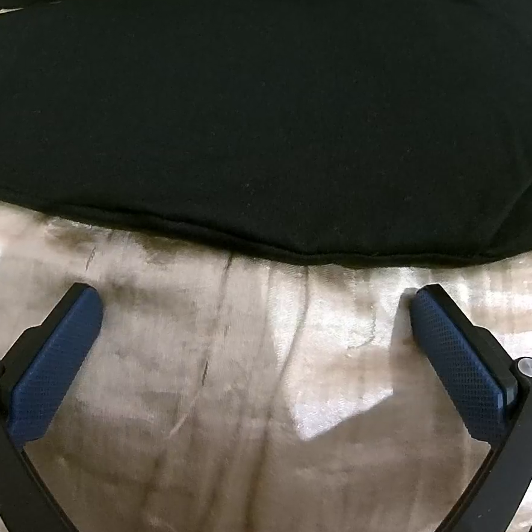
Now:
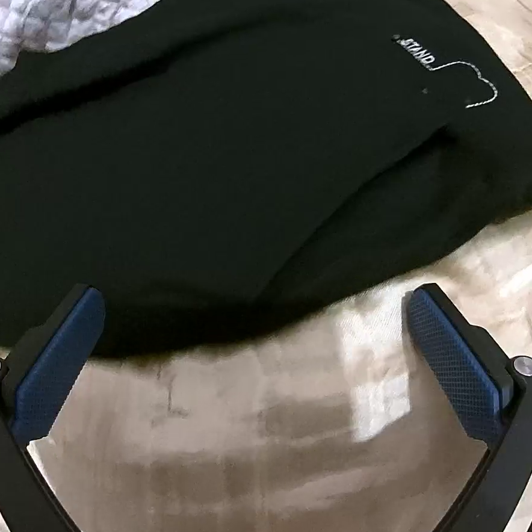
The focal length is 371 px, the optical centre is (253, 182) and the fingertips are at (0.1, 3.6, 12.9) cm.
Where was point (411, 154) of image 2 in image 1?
out of view
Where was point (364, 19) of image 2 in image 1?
[521, 27]
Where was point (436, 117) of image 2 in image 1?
out of view
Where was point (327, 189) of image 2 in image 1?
[529, 149]
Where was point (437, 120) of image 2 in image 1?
out of view
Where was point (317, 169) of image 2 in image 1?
[516, 130]
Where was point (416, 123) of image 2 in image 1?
out of view
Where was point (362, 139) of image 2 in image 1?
out of view
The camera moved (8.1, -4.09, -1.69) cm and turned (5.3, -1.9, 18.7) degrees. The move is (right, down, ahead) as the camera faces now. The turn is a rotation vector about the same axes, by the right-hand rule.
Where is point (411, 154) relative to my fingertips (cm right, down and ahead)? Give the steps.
Same point in image 1: out of view, so can't triangulate
Depth: about 13.5 cm
Right of the camera: about 6.1 cm
Down from the camera: about -1.1 cm
Offset = (right, down, depth) - fingertips = (6.1, -1.1, 13.5) - (0.1, 3.6, 12.9) = (6.0, -4.7, 0.6) cm
Between the fingers? no
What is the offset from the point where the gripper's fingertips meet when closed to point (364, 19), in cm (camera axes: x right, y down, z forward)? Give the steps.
Same point in image 1: (521, 27)
Lens distortion: too large to triangulate
Depth: about 21.3 cm
Right of the camera: about 7.1 cm
Down from the camera: about -10.4 cm
Offset = (right, down, depth) - fingertips = (7.1, -10.4, 21.3) - (0.1, 3.6, 12.9) = (7.0, -14.0, 8.4) cm
Between the fingers? no
